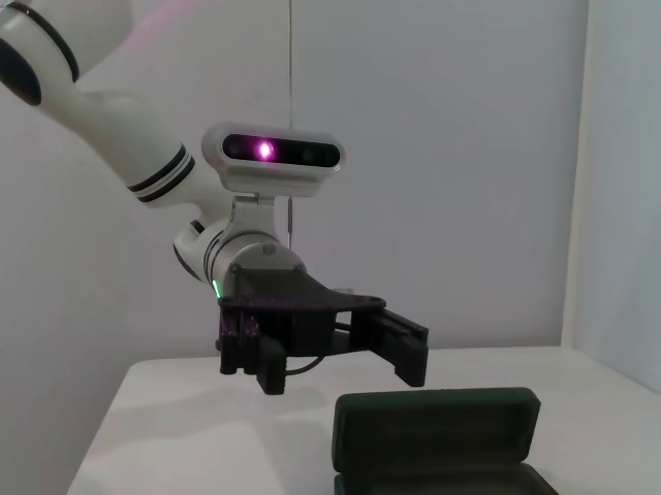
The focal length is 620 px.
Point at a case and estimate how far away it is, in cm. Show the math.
Pixel: (439, 434)
Endpoints: (333, 441), (531, 441)
Size in the image = 531 - 333 = 198 px
Actual size ~ 17.1 cm
Depth = focal length * actual size / size in the image = 620 * 17.1 / 198 = 53.5 cm
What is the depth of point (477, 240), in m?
0.85
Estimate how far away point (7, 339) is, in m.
0.76
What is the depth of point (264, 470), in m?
0.52
